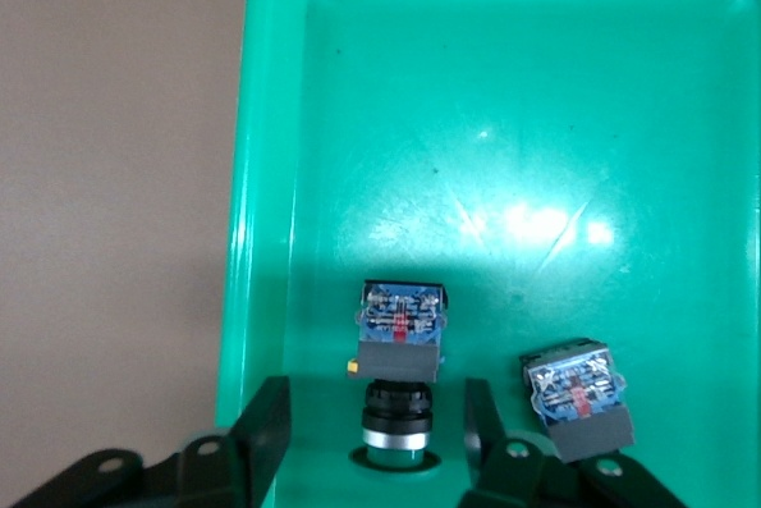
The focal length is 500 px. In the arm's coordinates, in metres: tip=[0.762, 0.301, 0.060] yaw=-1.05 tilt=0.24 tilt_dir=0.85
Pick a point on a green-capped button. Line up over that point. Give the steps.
Green-capped button: at (398, 421)
Where the gripper would land: (390, 385)
Offset right in the picture ≈ 0.003 m
Offset up in the picture ≈ -0.013 m
Picture right, in the arm's axes = (cos(yaw), sin(yaw)) = (cos(-1.05), sin(-1.05)) = (0.498, -0.867)
Picture up, in the arm's axes = (-sin(yaw), cos(yaw)) = (0.867, 0.498)
Move = offset right × picture right + offset up × picture up = 0.003 × (0.498, -0.867) + (-0.013) × (0.867, 0.498) = (-0.010, -0.009) m
Target = tip + move = (0.762, 0.301) + (-0.010, -0.009) = (0.752, 0.292) m
Distance to move = √((-0.010)² + (-0.009)²) = 0.013 m
Lined up to begin with (within 0.02 m)? 0.013 < 0.02, so yes
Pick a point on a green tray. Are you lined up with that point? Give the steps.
Green tray: at (512, 108)
Where the gripper would land: (390, 385)
Offset right in the picture ≈ 0.054 m
Offset up in the picture ≈ 0.120 m
Picture right, in the arm's axes = (cos(yaw), sin(yaw)) = (cos(-1.05), sin(-1.05)) = (0.498, -0.867)
Picture up, in the arm's axes = (-sin(yaw), cos(yaw)) = (0.867, 0.498)
Move = offset right × picture right + offset up × picture up = 0.054 × (0.498, -0.867) + 0.120 × (0.867, 0.498) = (0.131, 0.013) m
Target = tip + move = (0.762, 0.301) + (0.131, 0.013) = (0.893, 0.314) m
Distance to move = √(0.131² + 0.013²) = 0.132 m
Lined up (within 0.02 m)? 0.132 ≥ 0.02, so no
